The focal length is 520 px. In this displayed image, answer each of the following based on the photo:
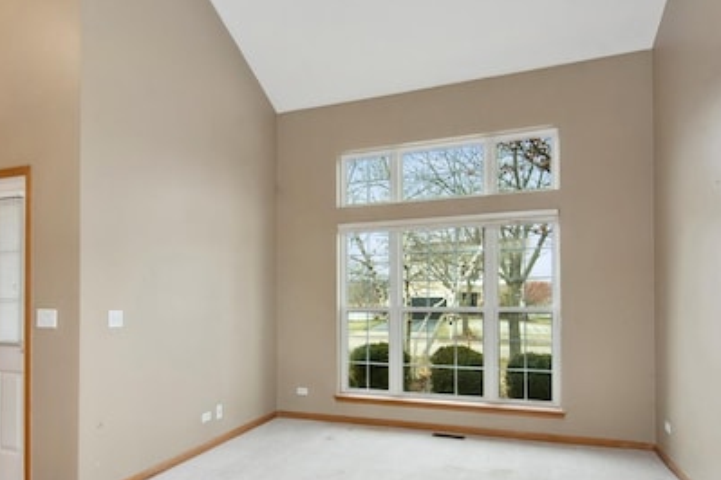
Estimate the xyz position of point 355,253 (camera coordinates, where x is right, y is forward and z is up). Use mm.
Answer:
(-76, 5574, -162)

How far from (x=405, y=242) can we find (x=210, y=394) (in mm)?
2448

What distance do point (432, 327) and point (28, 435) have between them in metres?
3.61

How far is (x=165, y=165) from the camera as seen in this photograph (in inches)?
156

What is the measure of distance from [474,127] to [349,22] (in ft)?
4.93

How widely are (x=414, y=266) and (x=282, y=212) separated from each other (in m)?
1.56

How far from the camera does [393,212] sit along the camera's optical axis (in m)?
5.38

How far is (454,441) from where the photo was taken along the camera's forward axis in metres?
4.66

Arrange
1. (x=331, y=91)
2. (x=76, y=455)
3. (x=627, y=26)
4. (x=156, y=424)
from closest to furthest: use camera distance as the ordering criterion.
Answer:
(x=76, y=455) → (x=156, y=424) → (x=627, y=26) → (x=331, y=91)

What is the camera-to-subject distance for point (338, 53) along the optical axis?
5.12 metres

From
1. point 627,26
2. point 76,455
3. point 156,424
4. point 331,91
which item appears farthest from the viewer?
point 331,91

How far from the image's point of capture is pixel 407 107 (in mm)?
5439

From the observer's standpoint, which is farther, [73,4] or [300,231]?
[300,231]

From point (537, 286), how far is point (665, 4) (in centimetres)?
240

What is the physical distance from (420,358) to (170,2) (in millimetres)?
3861

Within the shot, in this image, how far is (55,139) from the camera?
323 centimetres

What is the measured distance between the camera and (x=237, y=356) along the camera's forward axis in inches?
189

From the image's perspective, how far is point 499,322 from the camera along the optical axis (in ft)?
16.5

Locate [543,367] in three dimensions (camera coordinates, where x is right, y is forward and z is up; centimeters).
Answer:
(167, 489, -120)

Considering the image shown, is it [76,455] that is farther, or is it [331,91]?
[331,91]

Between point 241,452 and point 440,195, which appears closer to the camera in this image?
point 241,452

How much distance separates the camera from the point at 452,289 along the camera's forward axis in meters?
5.22

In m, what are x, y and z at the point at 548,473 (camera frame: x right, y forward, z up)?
(1.38, 3.83, -1.74)
